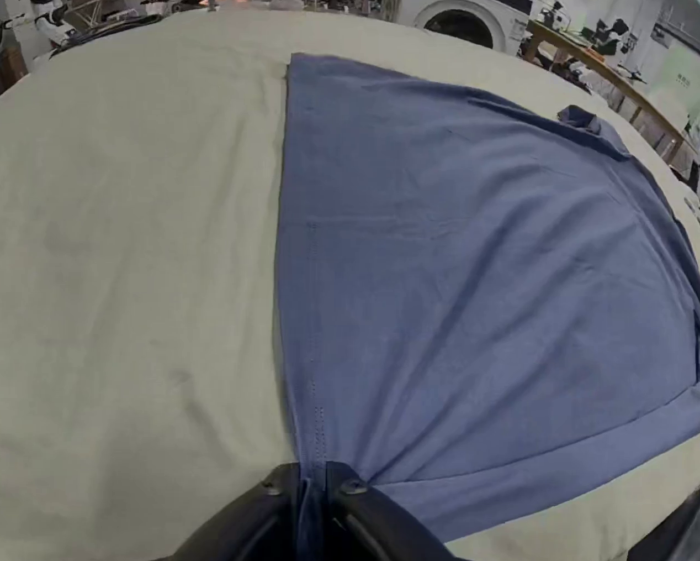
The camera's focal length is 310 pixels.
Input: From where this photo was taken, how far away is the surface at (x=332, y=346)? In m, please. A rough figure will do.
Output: Roughly 0.17 m
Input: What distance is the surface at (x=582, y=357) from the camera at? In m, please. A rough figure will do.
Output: Roughly 0.21 m
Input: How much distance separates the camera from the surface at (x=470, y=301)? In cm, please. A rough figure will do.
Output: Roughly 20 cm
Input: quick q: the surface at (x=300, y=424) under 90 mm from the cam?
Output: Nope
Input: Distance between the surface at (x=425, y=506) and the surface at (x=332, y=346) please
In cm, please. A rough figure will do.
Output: Roughly 11 cm
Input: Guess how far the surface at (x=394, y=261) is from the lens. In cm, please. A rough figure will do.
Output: Roughly 20 cm
